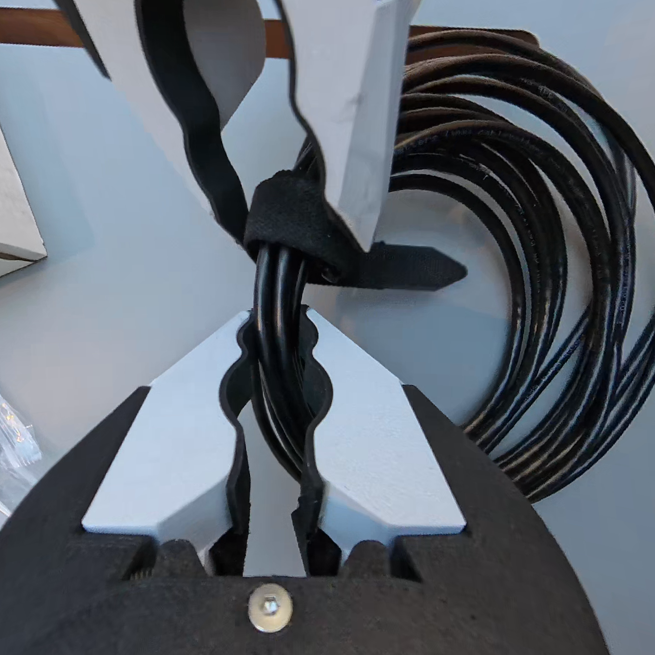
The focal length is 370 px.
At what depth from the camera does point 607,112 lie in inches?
6.88

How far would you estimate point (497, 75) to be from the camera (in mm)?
166

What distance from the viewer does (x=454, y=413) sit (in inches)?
8.30

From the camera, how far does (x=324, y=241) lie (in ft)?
0.391

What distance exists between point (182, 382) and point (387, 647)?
69 mm

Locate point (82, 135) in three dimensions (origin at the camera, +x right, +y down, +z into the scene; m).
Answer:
(-0.142, -0.110, 0.205)

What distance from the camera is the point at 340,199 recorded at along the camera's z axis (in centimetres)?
10.2

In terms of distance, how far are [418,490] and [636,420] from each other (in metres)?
0.202

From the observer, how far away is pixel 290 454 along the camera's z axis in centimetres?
14.4

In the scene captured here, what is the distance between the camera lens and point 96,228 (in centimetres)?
20.5

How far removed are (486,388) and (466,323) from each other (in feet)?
0.120

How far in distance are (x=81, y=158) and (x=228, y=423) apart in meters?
0.210

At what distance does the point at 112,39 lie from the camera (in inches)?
3.71

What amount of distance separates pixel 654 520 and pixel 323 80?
263 millimetres

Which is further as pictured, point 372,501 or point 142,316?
point 142,316

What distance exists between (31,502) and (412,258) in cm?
15.3

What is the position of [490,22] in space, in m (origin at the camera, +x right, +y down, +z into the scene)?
(0.081, -0.156, 0.214)

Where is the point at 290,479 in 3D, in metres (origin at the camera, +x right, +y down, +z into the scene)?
(-0.022, 0.086, 0.207)

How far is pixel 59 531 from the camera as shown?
0.056 meters
